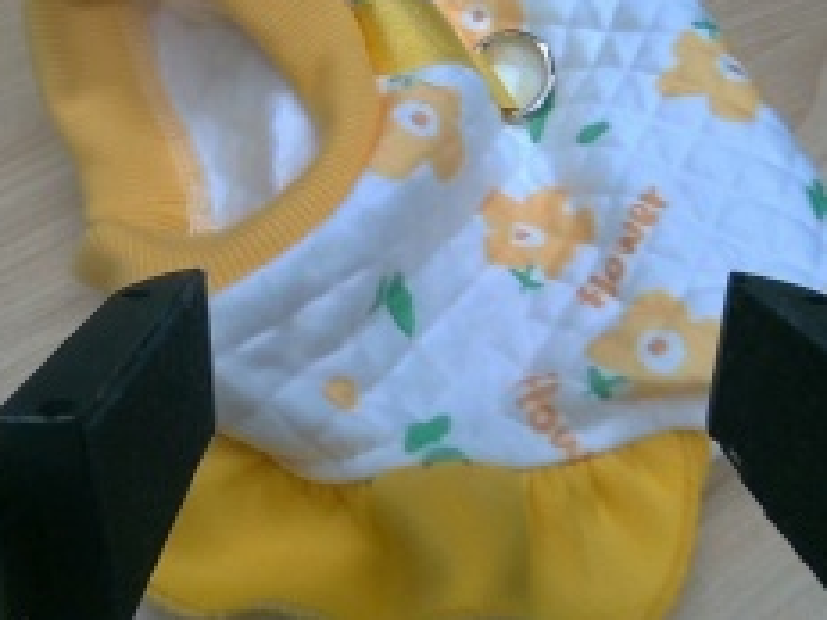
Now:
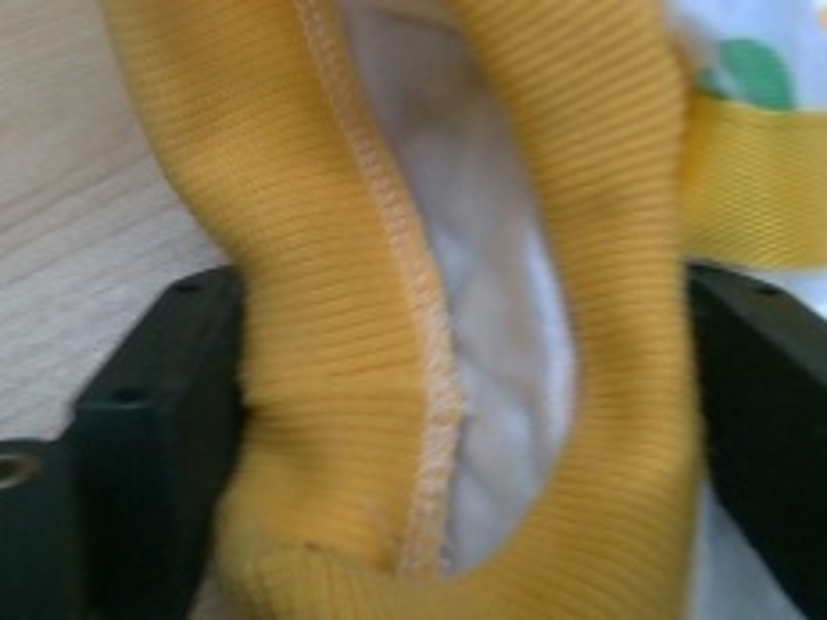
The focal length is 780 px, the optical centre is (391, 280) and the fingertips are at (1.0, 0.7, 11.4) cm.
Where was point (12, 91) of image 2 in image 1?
out of view
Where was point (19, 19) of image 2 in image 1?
out of view
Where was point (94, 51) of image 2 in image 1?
[25, 86]
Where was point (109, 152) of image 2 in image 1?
[34, 136]
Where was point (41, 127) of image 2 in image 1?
out of view
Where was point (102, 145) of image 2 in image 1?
[30, 133]
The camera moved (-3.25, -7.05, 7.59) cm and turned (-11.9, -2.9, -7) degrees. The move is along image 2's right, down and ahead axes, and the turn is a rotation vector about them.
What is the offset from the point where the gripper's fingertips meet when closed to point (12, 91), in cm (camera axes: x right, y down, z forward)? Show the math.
Match in image 1: out of view, so can't triangulate
Depth by eye ≈ 12.2 cm
Right of the camera = (x − centre x) × depth ÷ focal length = (12 − 391) × 12.2 ÷ 780 = -5.9 cm
Down from the camera = (y − centre y) × depth ÷ focal length = (91 − 280) × 12.2 ÷ 780 = -3.0 cm
From the fingertips = (right, down, depth) − fingertips = (-5.9, -3.0, 12.2) − (1.0, 0.7, 11.4) = (-6.9, -3.7, 0.8) cm
Between the fingers? no
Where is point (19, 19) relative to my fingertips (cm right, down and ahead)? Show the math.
Match in image 1: out of view, so can't triangulate
Depth by eye ≈ 12.6 cm
Right of the camera = (x − centre x) × depth ÷ focal length = (19 − 391) × 12.6 ÷ 780 = -6.0 cm
Down from the camera = (y − centre y) × depth ÷ focal length = (19 − 280) × 12.6 ÷ 780 = -4.2 cm
From the fingertips = (right, down, depth) − fingertips = (-6.0, -4.2, 12.6) − (1.0, 0.7, 11.4) = (-7.0, -4.9, 1.2) cm
Between the fingers? no
